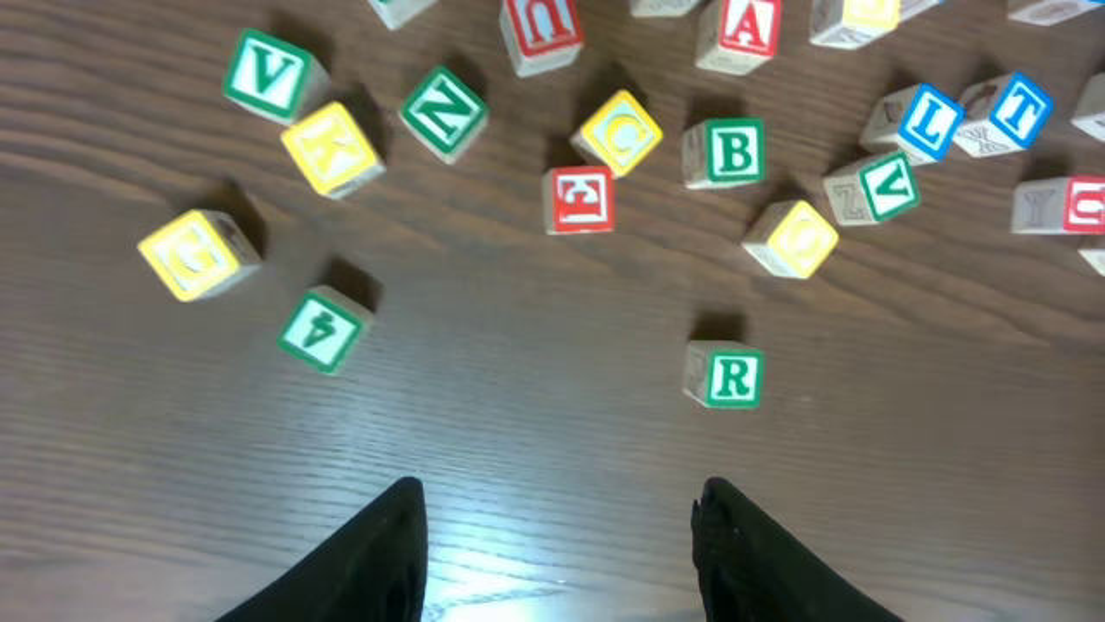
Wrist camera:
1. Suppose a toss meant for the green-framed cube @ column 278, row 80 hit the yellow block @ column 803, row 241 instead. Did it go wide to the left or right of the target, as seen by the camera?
Right.
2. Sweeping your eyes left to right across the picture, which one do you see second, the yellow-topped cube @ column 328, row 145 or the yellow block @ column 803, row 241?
The yellow block.
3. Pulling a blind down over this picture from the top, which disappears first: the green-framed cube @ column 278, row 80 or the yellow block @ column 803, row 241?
The green-framed cube.
